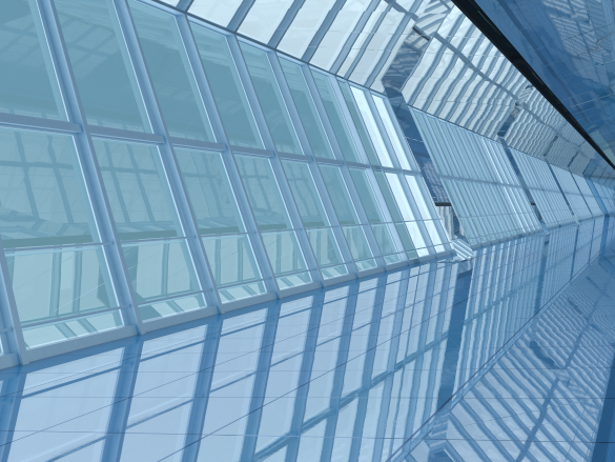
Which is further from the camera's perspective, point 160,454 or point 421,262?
point 421,262

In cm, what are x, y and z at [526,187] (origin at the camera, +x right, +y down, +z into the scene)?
(952, -198, 4083)

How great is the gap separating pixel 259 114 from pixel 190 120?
21.2 m

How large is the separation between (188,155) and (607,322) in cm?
2891

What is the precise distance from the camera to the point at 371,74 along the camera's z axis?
67.7 feet

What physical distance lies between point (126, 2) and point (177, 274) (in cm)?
2409

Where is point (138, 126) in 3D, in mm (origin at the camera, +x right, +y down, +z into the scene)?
(-7174, -4253, 38034)

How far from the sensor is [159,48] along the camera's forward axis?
3885 centimetres

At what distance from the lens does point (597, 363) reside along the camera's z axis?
20.6 ft

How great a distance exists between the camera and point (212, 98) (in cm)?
1401

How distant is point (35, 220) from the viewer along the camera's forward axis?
41.1 m

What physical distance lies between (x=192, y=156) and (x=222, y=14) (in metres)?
22.3

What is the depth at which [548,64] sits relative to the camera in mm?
17349

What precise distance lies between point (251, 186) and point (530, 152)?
25468 millimetres

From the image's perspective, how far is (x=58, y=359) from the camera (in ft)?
27.2

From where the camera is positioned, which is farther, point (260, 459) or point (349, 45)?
point (349, 45)

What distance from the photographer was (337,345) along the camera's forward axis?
7.99 m

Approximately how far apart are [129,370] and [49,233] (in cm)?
3472

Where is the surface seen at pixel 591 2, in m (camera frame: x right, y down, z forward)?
(4.21, -3.29, 13.08)

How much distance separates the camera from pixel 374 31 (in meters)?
14.2

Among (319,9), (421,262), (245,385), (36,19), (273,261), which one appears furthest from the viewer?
(36,19)

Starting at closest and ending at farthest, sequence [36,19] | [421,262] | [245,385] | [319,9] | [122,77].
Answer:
[245,385]
[319,9]
[421,262]
[122,77]
[36,19]

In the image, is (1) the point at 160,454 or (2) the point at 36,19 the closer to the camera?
(1) the point at 160,454
